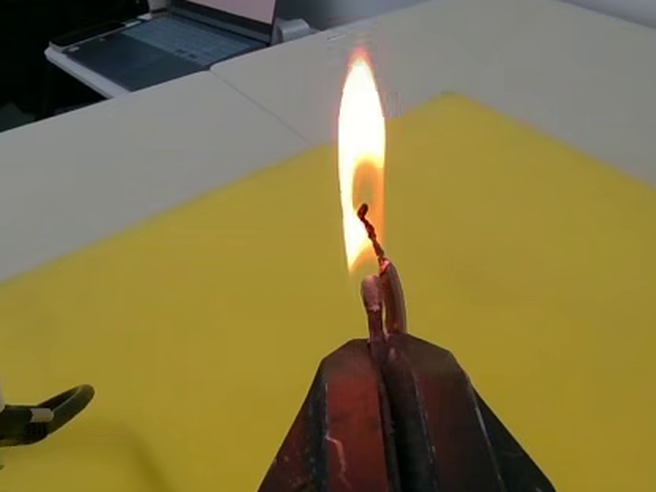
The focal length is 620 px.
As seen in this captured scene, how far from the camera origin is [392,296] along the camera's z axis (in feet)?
0.32

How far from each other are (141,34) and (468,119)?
2.841 ft

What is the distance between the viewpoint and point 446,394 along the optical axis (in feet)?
0.24

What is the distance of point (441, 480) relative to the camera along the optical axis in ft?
0.20

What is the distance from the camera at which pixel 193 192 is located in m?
0.41

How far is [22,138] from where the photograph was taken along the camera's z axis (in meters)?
0.50

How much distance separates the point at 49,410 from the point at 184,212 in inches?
7.93

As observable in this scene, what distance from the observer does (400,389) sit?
0.08 metres

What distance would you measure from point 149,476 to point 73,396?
0.04m

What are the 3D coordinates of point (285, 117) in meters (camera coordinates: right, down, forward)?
(-0.033, -0.100, 0.496)

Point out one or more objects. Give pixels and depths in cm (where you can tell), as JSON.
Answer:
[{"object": "tall flame", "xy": [359, 152]}, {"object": "match", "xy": [378, 296], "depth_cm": 9.7}]

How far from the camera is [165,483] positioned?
0.23 meters

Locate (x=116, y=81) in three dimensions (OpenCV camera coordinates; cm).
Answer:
(-32.7, -25.3, 97.1)

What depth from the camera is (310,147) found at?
454 mm
